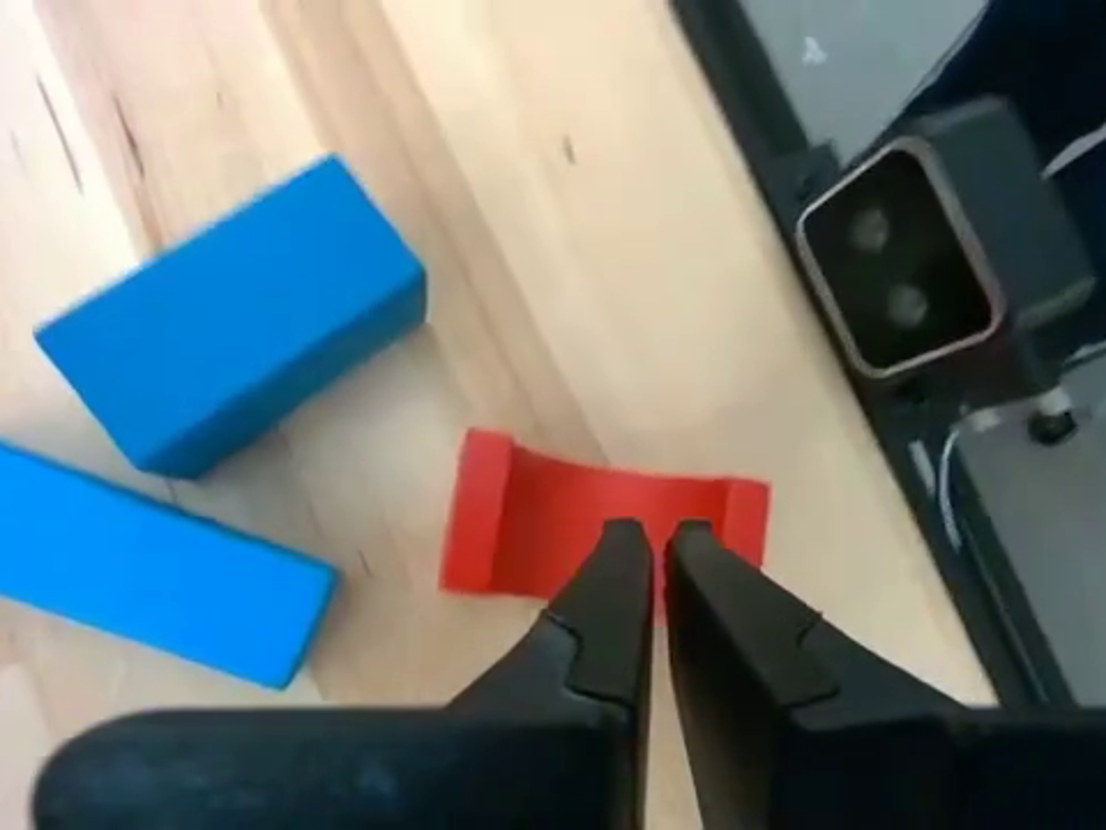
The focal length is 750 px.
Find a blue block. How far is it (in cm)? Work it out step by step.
Position in the image: (199, 349)
Endpoints: (98, 416), (389, 226)
Span in the image = sqrt((389 - 98)^2 + (416 - 226)^2) = 348 px
Physical span: about 5.9 cm
Distance from the camera = focal length * physical span / span in the image = 750 * 5.9 / 348 = 12.7 cm
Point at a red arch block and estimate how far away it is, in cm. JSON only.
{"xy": [535, 499], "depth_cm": 15.4}
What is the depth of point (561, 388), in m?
0.171
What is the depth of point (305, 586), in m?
0.139
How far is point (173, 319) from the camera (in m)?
0.129
